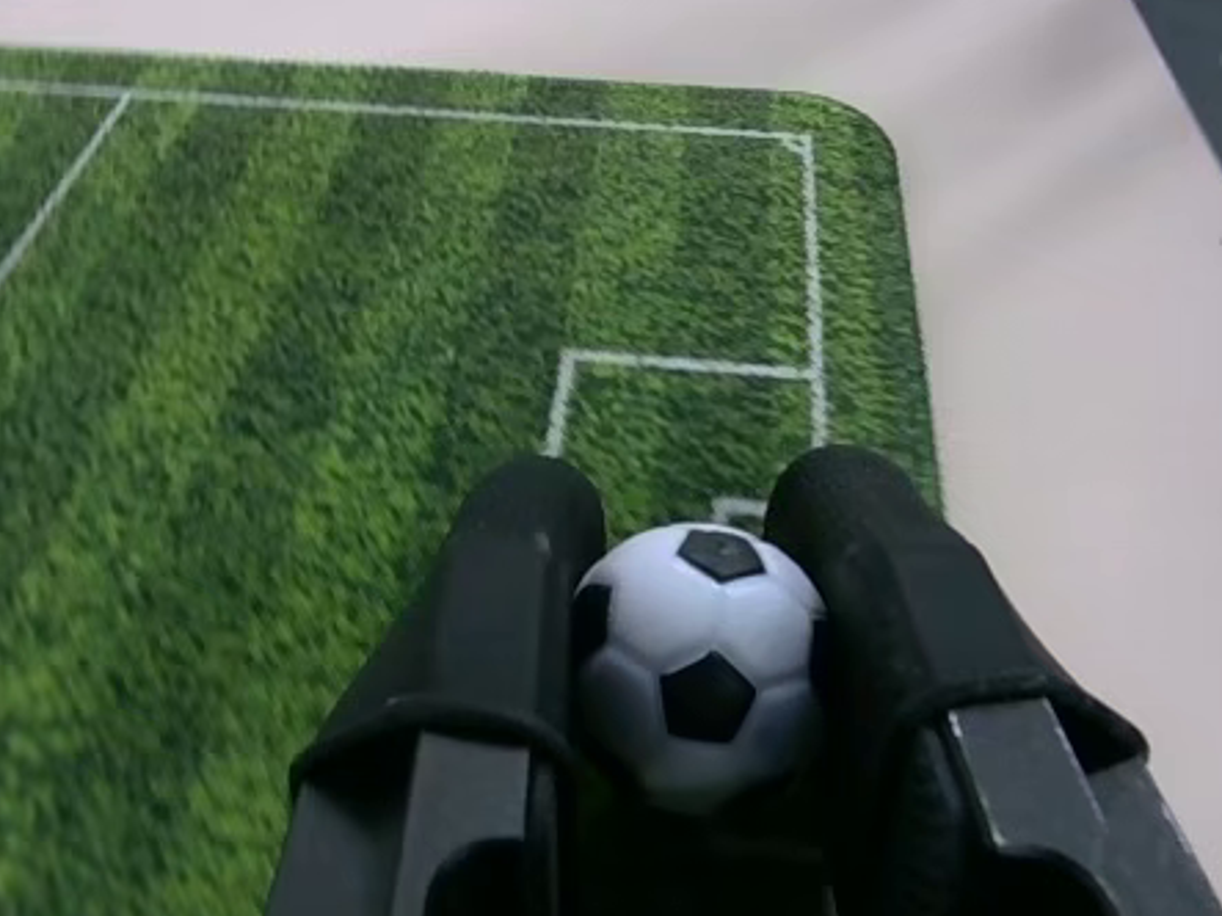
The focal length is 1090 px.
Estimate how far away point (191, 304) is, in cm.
14.4
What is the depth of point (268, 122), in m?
0.174
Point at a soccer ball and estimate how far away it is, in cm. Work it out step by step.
Pixel: (696, 616)
Edge pixels: (697, 525), (697, 812)
Apparent span = 812 - 525 = 287 px
Actual span: about 2.1 cm
Distance = focal length * actual span / apparent span = 1090 * 2.1 / 287 = 8.0 cm
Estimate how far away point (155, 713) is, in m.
0.104
